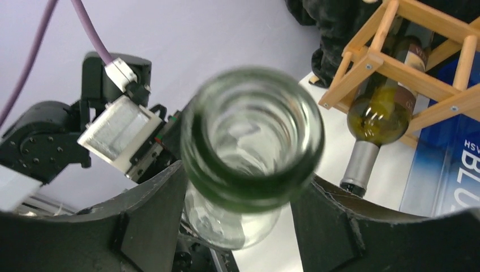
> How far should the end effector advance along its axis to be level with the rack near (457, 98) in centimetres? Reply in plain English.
In the pointing direction, the distance still to close between the jaws and the rack near (457, 98) is 11.5 centimetres.
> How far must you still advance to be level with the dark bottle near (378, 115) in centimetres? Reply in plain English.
Counting only the direction the gripper points, the dark bottle near (378, 115) is ahead of the jaw tips by 13.0 centimetres.
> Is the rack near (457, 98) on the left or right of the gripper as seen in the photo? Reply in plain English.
The lateral correction needed for the rack near (457, 98) is to the right.
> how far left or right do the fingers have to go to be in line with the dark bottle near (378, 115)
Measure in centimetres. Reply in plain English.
The side offset from the fingertips to the dark bottle near (378, 115) works out to 17.6 centimetres right.
